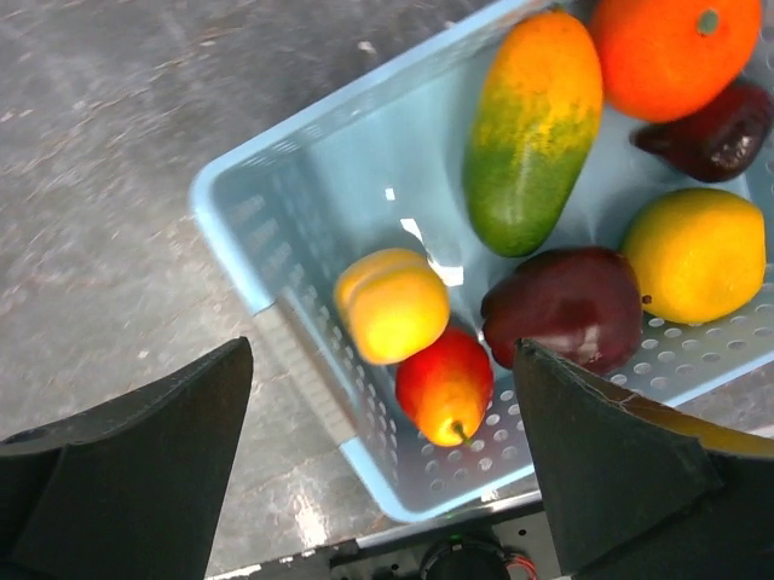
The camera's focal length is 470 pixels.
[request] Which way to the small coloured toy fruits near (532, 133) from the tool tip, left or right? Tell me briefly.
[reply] The small coloured toy fruits near (532, 133)? right.
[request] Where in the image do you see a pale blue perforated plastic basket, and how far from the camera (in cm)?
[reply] (289, 206), 28 cm
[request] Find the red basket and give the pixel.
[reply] The camera can't see the red basket from here.
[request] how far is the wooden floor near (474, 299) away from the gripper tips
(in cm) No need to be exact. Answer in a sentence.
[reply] No wooden floor in view, so I can't say.
